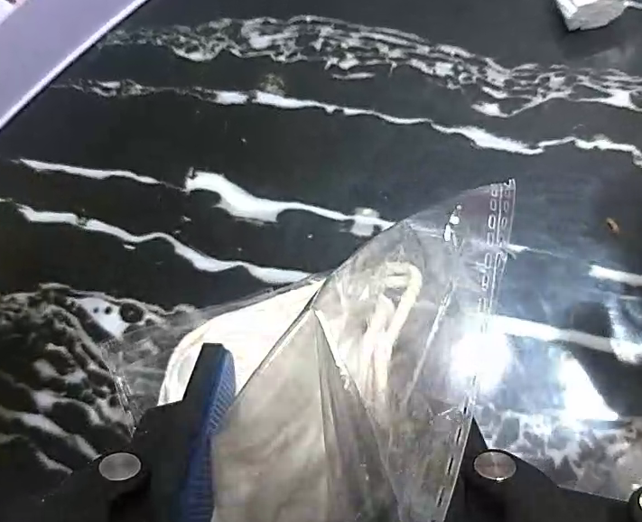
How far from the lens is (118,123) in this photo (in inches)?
11.03

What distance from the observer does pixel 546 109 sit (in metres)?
0.23

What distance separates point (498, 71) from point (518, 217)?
7.4 cm

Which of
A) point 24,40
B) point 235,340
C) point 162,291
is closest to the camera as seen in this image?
point 235,340

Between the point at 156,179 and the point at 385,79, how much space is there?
12.1cm

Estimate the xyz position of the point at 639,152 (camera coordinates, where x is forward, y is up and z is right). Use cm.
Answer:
(21.5, 4.5, 14.2)

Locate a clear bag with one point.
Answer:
(345, 391)

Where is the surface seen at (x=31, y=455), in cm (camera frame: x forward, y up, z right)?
(23.2, -9.7, -13.8)

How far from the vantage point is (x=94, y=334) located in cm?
24.4

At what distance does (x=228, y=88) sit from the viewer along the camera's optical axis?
0.888 ft

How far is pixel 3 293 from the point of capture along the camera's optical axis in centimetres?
26.3

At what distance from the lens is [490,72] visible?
0.24 metres

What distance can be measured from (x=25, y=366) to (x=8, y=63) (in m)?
0.17

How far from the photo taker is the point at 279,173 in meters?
0.25

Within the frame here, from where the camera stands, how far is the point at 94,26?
299 mm

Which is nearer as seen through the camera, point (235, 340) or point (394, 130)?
point (235, 340)

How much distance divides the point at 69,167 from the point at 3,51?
8.4cm

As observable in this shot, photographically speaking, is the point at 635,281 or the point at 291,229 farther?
the point at 291,229
